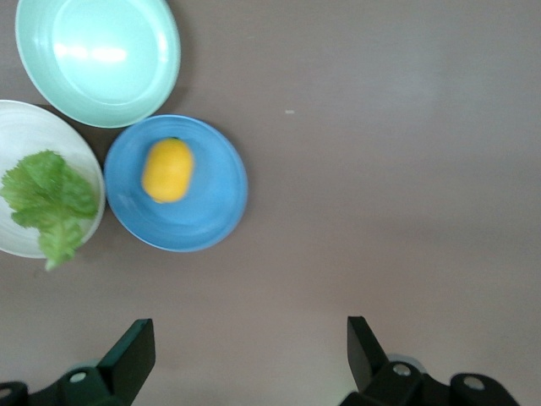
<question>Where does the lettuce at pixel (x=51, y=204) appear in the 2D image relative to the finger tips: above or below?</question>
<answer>Above.</answer>
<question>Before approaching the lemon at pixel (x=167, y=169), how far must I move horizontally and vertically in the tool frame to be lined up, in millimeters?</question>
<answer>Left 119 mm and up 74 mm.</answer>
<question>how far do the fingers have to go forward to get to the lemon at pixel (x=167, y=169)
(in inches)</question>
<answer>10.2 in.</answer>
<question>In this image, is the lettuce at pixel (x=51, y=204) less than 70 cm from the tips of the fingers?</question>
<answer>Yes.</answer>
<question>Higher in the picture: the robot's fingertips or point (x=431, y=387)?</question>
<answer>The robot's fingertips.</answer>
